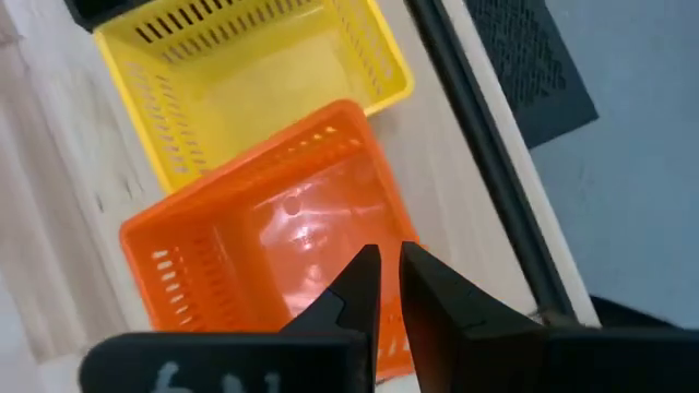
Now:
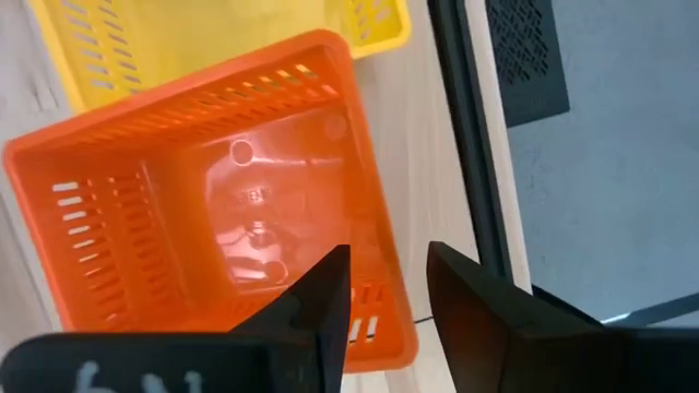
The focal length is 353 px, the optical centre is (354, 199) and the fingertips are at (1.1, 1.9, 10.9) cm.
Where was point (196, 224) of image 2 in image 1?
[260, 274]
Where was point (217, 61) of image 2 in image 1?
[263, 139]
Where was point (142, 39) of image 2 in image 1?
[204, 129]
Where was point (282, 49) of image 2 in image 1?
[312, 119]
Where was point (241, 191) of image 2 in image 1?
[295, 240]
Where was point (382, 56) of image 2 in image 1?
[396, 105]
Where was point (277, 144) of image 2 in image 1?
[320, 194]
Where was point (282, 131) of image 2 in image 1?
[322, 182]
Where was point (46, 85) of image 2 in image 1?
[134, 179]
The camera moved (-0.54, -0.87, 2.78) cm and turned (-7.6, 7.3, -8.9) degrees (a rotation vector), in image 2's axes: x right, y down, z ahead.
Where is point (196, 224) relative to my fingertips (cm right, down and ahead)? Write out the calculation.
Same point in image 1: (260, 274)
Lens distortion: small
With the camera's turn undone = (260, 274) rotated by (7.6, -7.3, 8.9) degrees = (205, 209)
Disparity in y = 209 − 224 = -15 px
Pixels from centre = 209 − 199 = 10 px
Depth = (focal length × move down − pixels from centre × move ahead) ÷ disparity = (353 × (-0.87) − 10 × 2.78) ÷ (-15) = (-307.11 − 27.8) ÷ (-15) = -334.91 ÷ (-15) = 22.3 cm
Right of the camera = (x − centre x) × depth ÷ focal length = (196 − 354) × 22.3 ÷ 353 = -10.0 cm
Down from the camera = (y − centre y) × depth ÷ focal length = (224 − 199) × 22.3 ÷ 353 = 1.6 cm
Offset = (right, down, depth) − fingertips = (-10.0, 1.6, 22.3) − (1.1, 1.9, 10.9) = (-11.1, -0.3, 11.4) cm
Is that point where the fingertips would close? no
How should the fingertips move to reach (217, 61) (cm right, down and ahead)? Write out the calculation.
Same point in image 1: (263, 139)
Lens distortion: small
With the camera's turn undone = (263, 139) rotated by (7.6, -7.3, 8.9) degrees = (224, 68)
Disparity in x = 224 − 217 = 7 px, too small to triangulate
Estimated depth ≈ 22.0 cm
Right of the camera = (x − centre x) × depth ÷ focal length = (217 − 354) × 22.0 ÷ 353 = -8.5 cm
Down from the camera = (y − centre y) × depth ÷ focal length = (61 − 199) × 22.0 ÷ 353 = -8.6 cm
Offset = (right, down, depth) − fingertips = (-8.5, -8.6, 22.0) − (1.1, 1.9, 10.9) = (-9.6, -10.5, 11.1) cm
Is that point where the fingertips would close? no
